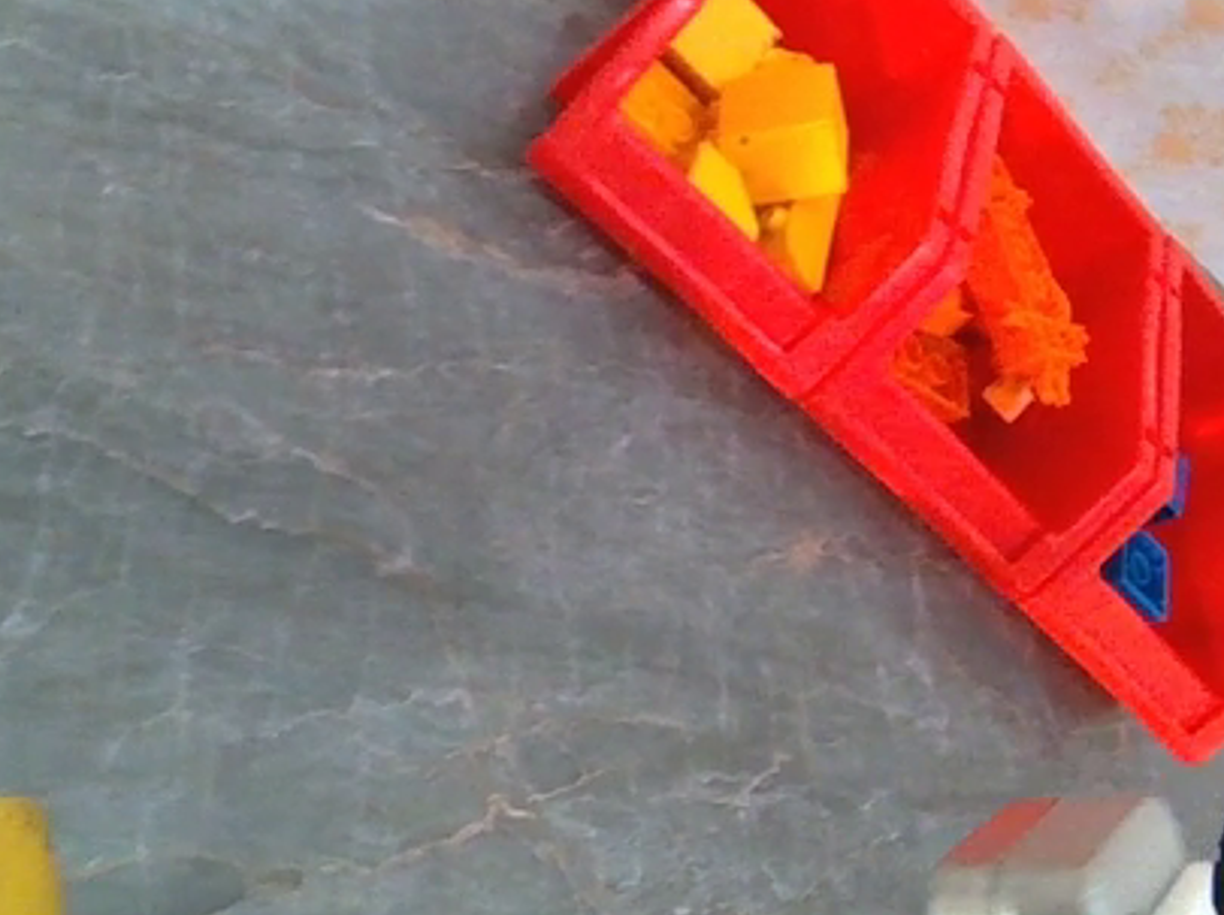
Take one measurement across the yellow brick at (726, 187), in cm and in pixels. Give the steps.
Physical size ≈ 2.8 cm
Edge pixels: (692, 155), (754, 213)
Size in the image = √((754 - 692)² + (213 - 155)²) = 85 px
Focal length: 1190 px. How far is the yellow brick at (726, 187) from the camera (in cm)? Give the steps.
Distance from the camera = focal length · physical size / size in the image = 1190 · 2.8 / 85 = 39.2 cm
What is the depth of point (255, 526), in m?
0.29
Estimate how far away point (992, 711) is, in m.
0.45
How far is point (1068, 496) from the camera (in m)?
0.43
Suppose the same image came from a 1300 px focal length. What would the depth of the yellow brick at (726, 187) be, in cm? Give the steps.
Distance from the camera = focal length · physical size / size in the image = 1300 · 2.8 / 85 = 42.8 cm
